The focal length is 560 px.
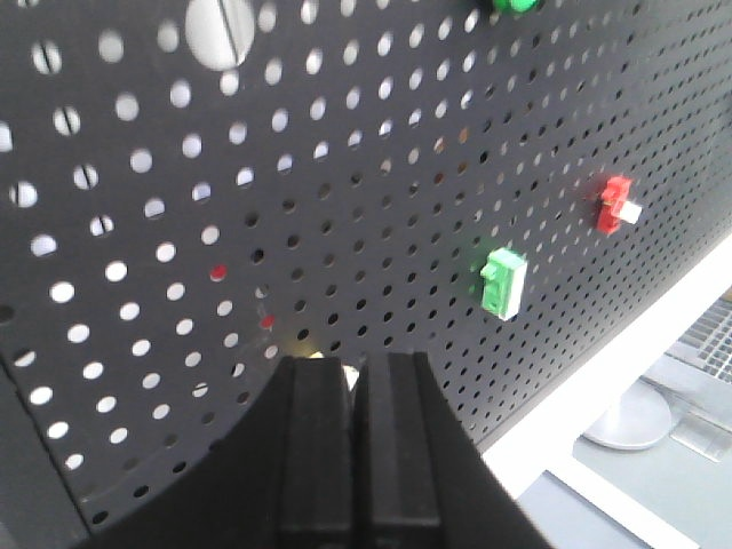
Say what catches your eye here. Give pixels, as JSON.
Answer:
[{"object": "cream-white switch", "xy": [349, 373]}]

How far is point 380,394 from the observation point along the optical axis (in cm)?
9.6

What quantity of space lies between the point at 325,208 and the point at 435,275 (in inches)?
3.35

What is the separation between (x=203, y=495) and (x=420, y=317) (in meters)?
0.230

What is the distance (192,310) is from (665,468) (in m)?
1.482

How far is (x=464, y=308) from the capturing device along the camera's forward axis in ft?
1.037

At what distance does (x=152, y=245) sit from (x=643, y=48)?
0.295 metres

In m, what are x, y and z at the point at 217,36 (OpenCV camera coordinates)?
(-0.040, -0.063, 0.169)

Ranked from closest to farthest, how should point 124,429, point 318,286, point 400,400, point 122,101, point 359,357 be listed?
point 400,400 < point 122,101 < point 124,429 < point 318,286 < point 359,357

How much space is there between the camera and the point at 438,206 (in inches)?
10.58

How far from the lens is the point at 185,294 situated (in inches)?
7.91

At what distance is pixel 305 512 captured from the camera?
71 mm

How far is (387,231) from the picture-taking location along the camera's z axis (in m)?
0.252

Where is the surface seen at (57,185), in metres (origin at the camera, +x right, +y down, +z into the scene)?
(-0.083, -0.018, 0.160)

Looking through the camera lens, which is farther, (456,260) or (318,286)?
(456,260)

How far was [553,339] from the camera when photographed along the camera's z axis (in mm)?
420

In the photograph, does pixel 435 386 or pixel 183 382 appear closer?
pixel 435 386

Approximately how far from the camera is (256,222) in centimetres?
20.7
